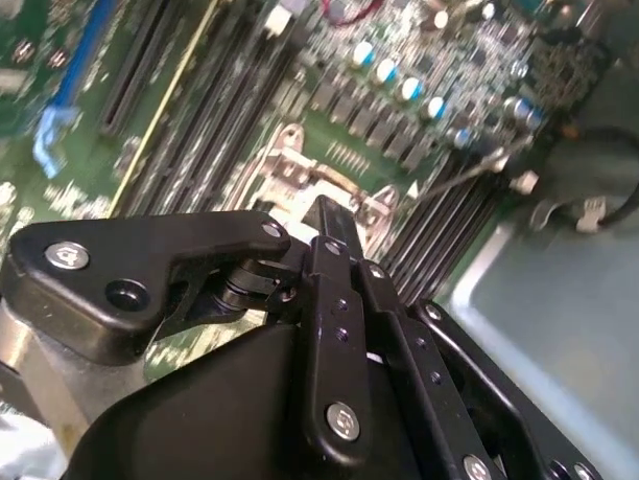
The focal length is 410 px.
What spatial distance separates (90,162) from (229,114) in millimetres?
62

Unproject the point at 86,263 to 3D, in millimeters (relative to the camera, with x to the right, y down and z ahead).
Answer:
(-38, 4, 67)

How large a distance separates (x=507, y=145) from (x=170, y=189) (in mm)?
164

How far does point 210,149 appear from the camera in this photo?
0.178m

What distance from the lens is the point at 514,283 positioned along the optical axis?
0.661 ft

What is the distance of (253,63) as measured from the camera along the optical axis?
16.9 cm

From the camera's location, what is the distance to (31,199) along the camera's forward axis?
17.2 cm

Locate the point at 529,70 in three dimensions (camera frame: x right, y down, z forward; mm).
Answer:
(100, -81, 195)

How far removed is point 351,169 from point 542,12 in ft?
0.364

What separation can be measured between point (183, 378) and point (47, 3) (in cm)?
11.8

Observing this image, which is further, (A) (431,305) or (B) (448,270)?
(B) (448,270)

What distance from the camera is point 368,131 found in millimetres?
188

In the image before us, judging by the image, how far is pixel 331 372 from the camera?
71 millimetres

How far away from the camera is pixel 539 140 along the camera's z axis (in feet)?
0.685

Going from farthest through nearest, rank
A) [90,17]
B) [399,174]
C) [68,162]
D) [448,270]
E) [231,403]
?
[448,270]
[399,174]
[68,162]
[90,17]
[231,403]

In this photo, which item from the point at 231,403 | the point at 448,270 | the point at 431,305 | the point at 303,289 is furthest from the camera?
the point at 448,270

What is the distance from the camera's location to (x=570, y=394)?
0.154m

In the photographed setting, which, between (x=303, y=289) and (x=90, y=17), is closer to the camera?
(x=303, y=289)

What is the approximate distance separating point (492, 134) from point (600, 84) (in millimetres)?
60

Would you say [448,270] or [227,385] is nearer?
[227,385]

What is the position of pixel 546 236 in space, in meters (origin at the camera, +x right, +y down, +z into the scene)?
(0.108, -0.002, 0.197)

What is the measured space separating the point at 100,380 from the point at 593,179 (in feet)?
0.668

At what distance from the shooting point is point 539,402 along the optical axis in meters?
0.161
